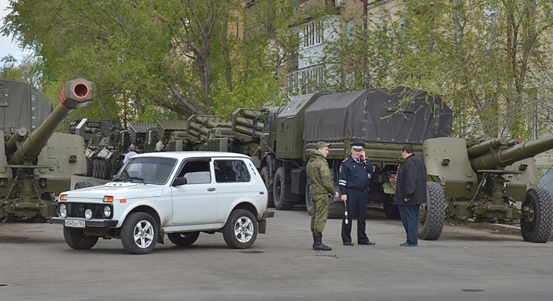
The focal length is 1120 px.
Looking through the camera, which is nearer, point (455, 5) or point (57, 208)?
point (57, 208)

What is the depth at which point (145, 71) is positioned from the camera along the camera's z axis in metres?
46.5

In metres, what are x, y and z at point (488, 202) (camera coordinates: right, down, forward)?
(3.67, 0.91, 19.41)

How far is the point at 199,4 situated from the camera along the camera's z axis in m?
46.5

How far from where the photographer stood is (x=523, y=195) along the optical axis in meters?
19.6

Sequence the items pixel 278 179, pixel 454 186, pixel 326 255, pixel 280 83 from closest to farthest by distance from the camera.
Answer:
pixel 326 255 → pixel 454 186 → pixel 278 179 → pixel 280 83

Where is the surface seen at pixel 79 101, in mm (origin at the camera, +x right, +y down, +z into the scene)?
(-2727, -672, 15566)

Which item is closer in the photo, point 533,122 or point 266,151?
point 533,122

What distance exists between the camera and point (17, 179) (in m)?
19.0

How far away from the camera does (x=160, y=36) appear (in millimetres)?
47009

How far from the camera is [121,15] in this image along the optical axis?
162 feet

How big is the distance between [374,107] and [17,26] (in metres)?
38.4

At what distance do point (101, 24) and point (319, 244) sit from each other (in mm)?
35827

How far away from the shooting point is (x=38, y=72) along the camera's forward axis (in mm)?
71804

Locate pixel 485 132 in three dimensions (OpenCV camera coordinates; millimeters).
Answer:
(4403, -371, 23566)

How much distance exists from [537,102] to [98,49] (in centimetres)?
2895

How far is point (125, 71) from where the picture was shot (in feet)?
151

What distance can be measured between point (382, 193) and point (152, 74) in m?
23.8

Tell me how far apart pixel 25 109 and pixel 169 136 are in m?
20.5

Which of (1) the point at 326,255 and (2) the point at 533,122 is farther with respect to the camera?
(2) the point at 533,122

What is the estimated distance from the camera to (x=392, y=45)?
29.3 m

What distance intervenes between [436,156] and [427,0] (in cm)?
559

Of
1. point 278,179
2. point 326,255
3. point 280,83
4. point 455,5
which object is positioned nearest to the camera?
point 326,255
